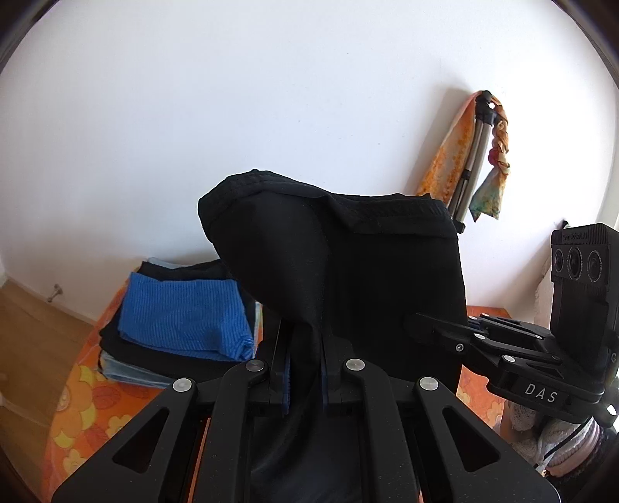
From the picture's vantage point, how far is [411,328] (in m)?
0.135

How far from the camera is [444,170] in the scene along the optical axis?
1.166 ft

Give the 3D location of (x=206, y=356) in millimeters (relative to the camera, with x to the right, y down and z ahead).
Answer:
(-138, 138, 291)

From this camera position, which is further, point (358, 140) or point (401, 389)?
point (358, 140)

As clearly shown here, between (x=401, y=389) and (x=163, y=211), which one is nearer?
(x=401, y=389)

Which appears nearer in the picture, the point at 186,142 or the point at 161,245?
the point at 186,142

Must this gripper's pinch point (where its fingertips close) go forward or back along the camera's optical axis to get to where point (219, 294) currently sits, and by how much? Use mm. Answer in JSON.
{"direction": "forward", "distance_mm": 225}

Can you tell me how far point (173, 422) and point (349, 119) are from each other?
1.317ft

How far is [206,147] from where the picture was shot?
334 millimetres

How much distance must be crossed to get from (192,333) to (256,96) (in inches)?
14.32

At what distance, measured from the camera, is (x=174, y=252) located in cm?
43.5

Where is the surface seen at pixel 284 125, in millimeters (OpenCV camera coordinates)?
(-32, -206, 328)

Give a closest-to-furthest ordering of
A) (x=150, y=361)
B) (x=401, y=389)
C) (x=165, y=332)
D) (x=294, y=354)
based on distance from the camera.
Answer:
(x=401, y=389) < (x=294, y=354) < (x=150, y=361) < (x=165, y=332)

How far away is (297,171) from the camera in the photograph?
37.4 centimetres

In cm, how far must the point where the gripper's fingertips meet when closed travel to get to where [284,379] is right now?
6.1

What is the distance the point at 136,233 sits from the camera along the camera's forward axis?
1.323 ft

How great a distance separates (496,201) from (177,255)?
634mm

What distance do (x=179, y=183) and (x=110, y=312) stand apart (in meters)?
0.257

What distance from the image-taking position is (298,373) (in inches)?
3.42

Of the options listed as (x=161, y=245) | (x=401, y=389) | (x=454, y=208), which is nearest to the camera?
(x=401, y=389)

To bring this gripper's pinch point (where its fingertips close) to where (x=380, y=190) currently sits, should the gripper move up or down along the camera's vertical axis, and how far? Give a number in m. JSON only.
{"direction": "up", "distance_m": 0.156}

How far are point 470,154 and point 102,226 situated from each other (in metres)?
0.752

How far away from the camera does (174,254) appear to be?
43.7 centimetres

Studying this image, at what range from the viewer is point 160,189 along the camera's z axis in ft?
1.184

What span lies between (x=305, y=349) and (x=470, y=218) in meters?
0.537

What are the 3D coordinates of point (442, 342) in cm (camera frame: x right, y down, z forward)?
(8.3, 5.1, 11.9)

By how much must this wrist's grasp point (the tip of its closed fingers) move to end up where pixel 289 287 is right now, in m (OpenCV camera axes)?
(-0.006, -0.024, -0.042)
